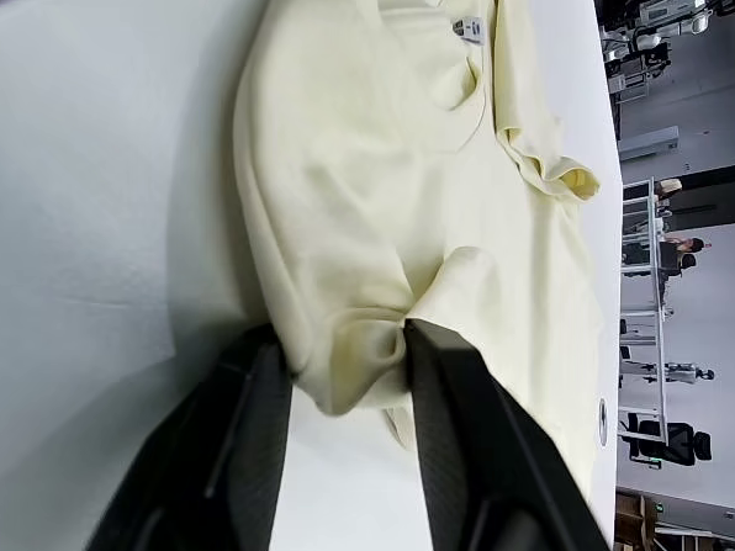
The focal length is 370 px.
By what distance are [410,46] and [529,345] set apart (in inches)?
7.21

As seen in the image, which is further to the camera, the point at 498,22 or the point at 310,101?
the point at 498,22

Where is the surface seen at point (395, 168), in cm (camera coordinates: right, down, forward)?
(0.9, -3.6, 12.9)

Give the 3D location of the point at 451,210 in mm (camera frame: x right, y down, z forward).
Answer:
(35, -27, 162)

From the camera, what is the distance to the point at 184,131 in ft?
0.247

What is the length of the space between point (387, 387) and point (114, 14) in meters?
0.091

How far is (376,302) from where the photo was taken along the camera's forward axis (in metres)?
0.106

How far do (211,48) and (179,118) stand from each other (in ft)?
0.061

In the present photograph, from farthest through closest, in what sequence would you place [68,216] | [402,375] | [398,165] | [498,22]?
[498,22] > [398,165] > [402,375] > [68,216]

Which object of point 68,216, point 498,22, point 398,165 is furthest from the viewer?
point 498,22

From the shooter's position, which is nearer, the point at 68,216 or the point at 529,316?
the point at 68,216

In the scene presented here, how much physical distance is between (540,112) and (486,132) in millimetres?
89

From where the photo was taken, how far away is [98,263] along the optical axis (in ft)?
0.206

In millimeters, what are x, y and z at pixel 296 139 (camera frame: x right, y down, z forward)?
(-16, -31, 88)

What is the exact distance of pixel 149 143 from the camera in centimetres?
7.0

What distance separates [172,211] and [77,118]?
0.020m

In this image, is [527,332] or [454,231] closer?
[454,231]

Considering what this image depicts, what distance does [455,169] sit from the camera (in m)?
0.170

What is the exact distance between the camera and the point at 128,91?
0.225 feet

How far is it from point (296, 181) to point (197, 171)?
0.021 meters

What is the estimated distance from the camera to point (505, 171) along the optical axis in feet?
0.734

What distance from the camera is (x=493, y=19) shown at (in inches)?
8.83

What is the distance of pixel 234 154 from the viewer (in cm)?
8.1
